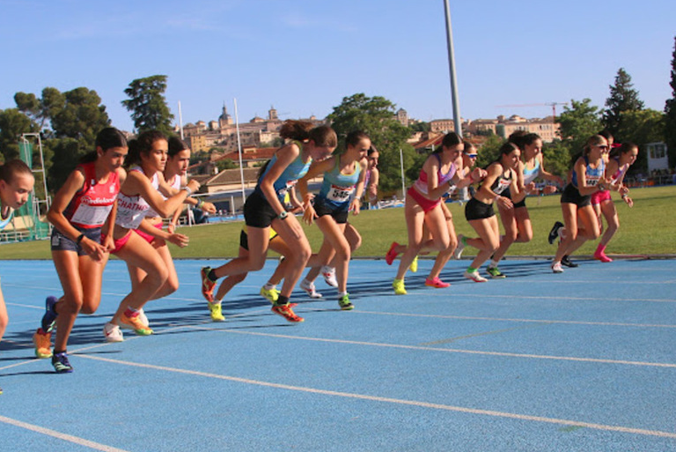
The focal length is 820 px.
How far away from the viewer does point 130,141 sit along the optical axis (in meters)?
7.41

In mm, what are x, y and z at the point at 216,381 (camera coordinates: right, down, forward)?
(-864, 1105, 5838)

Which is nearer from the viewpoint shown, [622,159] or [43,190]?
[622,159]

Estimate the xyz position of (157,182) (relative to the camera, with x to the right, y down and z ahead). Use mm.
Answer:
(-1700, -407, 7699)

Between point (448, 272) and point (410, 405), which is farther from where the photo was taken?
point (448, 272)

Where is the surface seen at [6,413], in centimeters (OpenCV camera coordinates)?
(-215, 122, 530)

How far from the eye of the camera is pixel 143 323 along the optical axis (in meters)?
8.42

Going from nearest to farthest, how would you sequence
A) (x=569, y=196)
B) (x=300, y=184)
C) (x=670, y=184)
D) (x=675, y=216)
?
(x=300, y=184), (x=569, y=196), (x=675, y=216), (x=670, y=184)

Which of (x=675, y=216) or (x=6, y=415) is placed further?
(x=675, y=216)

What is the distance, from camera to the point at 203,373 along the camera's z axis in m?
6.16

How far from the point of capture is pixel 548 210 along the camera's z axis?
103ft

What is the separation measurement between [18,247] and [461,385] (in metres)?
43.4

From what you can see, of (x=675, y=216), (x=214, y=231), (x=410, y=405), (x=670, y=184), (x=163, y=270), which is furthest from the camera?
(x=670, y=184)

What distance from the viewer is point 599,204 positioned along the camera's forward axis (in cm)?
1229

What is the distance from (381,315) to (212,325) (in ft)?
5.97

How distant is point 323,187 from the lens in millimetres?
9057

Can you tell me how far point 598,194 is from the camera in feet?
39.3

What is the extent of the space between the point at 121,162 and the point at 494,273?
253 inches

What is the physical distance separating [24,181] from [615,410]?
401cm

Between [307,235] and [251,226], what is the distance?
58.6 ft

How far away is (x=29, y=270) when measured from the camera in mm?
22135

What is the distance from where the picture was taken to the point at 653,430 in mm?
3906

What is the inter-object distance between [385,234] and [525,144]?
40.9 ft
